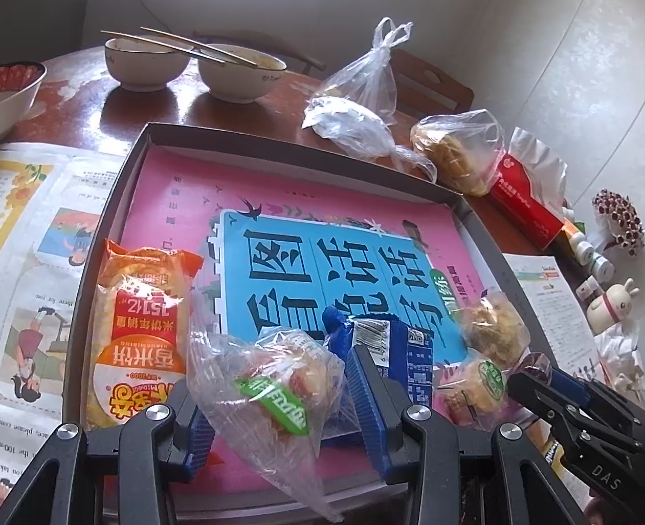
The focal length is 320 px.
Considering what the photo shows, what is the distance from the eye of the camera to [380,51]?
14.90 inches

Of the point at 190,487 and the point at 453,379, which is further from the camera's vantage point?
the point at 453,379

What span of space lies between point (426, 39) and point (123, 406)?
4.927ft

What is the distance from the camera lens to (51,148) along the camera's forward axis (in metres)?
0.177

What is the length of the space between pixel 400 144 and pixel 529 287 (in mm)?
294

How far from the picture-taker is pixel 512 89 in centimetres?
90.0

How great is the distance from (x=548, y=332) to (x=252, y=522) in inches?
14.74

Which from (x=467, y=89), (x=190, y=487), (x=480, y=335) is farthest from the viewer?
(x=467, y=89)

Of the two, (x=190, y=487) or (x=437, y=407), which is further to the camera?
(x=437, y=407)

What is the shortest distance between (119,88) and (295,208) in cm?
28.8

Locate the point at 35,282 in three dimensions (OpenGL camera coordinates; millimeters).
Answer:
(-151, -10, -116)

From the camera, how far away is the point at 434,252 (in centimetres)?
26.5

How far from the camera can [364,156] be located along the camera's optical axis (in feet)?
1.099

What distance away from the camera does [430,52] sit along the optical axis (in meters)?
1.116

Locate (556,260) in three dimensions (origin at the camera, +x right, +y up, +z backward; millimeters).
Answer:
(444, 7, -476)

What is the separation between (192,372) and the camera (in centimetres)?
8.8

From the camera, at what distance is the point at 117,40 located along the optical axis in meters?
0.261
